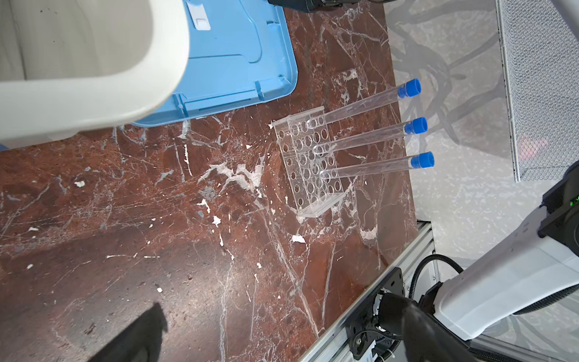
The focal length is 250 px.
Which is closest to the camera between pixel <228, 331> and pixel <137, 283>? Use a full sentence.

Comparing pixel <228, 331> and pixel <137, 283>, the smaller distance from the camera belongs to pixel <137, 283>.

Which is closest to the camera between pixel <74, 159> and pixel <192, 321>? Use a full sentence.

Comparing pixel <74, 159> and pixel <192, 321>, the smaller distance from the camera belongs to pixel <74, 159>.

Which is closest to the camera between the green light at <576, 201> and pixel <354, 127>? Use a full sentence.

Comparing the green light at <576, 201> and pixel <354, 127>, the smaller distance from the camera belongs to the green light at <576, 201>.

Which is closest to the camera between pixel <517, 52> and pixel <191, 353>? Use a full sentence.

Comparing pixel <517, 52> and pixel <191, 353>, the smaller distance from the camera belongs to pixel <191, 353>.

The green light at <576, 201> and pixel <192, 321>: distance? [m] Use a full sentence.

The distance separating the green light at <576, 201> and pixel <192, 321> is roughly 0.386 m.

